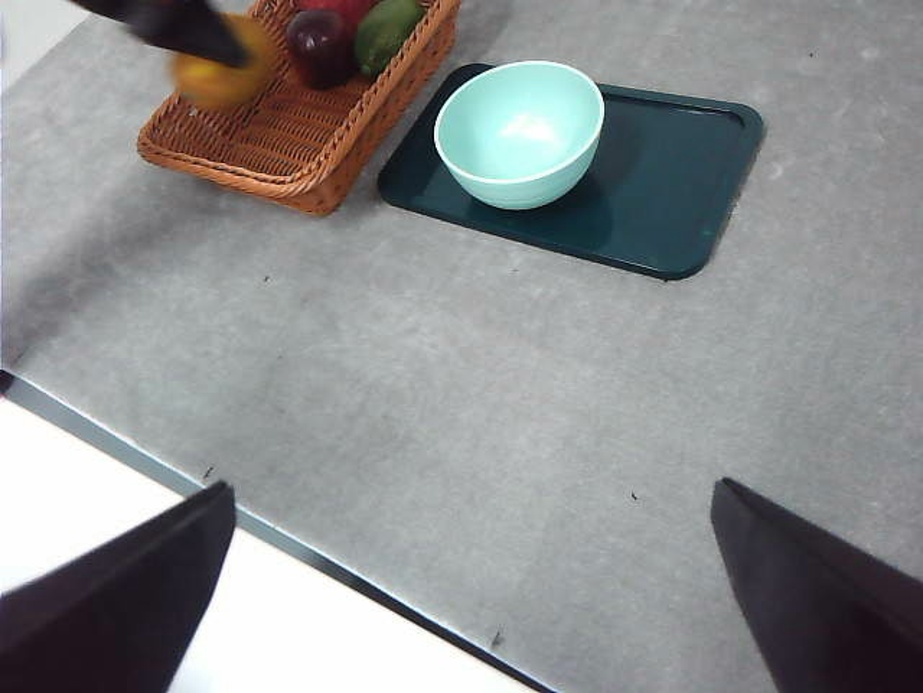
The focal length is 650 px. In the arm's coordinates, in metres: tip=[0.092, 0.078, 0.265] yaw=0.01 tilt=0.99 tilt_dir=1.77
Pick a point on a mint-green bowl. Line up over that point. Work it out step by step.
Mint-green bowl: at (517, 130)
Where the gripper would land: (601, 677)
Gap right in the image ≈ -0.024 m
Gap up in the image ≈ 0.374 m
Image right, in the arm's axes = (cos(yaw), sin(yaw)) = (cos(0.01), sin(0.01)) = (1.000, 0.010)
Image up, in the arm's axes = (-sin(yaw), cos(yaw)) = (-0.010, 1.000)
Move = gap right × image right + gap up × image up = -0.024 × (1.000, 0.010) + 0.374 × (-0.010, 1.000) = (-0.028, 0.374) m
Goal = tip + move = (0.092, 0.078) + (-0.028, 0.374) = (0.064, 0.452) m
Length of the move = √((-0.028)² + 0.374²) = 0.375 m
Lined up to begin with (within 0.02 m)? 0.375 ≥ 0.02, so no
